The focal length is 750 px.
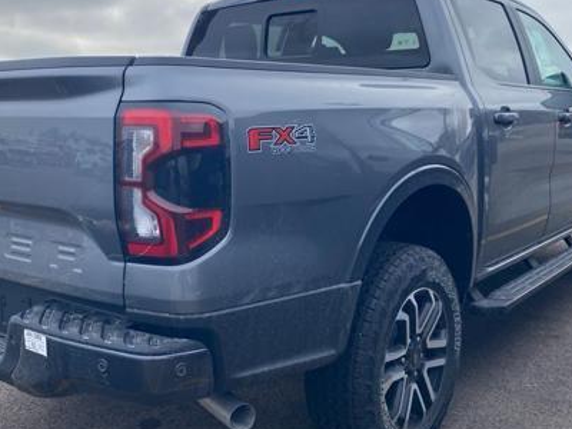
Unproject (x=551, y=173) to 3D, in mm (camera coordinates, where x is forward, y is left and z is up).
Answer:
(4166, -1437, 223)

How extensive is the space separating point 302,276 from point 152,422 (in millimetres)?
1321

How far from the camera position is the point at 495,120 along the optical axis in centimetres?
344

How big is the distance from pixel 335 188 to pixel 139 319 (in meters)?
0.75

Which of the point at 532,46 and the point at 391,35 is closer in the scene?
the point at 391,35

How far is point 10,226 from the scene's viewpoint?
7.85ft

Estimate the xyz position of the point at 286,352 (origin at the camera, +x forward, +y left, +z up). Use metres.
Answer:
(2.31, 0.00, -0.42)

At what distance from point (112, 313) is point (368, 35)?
207 cm

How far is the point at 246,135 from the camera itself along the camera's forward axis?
6.94 feet

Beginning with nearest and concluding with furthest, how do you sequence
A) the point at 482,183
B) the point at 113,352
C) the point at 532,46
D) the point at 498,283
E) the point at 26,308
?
the point at 113,352
the point at 26,308
the point at 482,183
the point at 532,46
the point at 498,283

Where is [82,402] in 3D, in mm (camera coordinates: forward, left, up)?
(3447, 937, -864)

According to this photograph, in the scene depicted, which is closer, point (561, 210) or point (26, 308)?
point (26, 308)

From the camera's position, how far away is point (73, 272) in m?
2.19

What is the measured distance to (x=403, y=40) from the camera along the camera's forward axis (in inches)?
139

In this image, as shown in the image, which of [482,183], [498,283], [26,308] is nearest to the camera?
[26,308]

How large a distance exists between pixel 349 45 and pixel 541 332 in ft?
6.77

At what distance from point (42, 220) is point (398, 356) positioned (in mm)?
1360

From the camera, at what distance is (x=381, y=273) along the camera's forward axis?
2.69 m

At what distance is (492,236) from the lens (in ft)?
11.7

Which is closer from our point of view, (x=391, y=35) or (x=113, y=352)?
(x=113, y=352)

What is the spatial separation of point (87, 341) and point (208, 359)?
13.3 inches

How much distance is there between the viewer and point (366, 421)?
262 centimetres

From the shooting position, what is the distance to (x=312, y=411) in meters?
2.71
